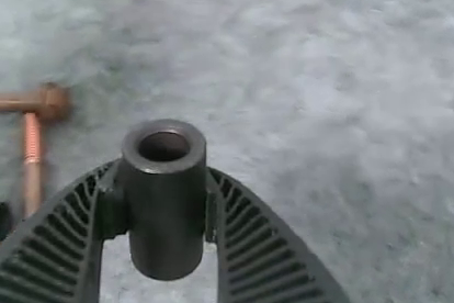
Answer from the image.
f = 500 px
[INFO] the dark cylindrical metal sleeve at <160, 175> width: 1.9 cm.
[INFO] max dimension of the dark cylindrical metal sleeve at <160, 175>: 4.0 cm.
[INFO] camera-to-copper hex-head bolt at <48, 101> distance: 24.9 cm.
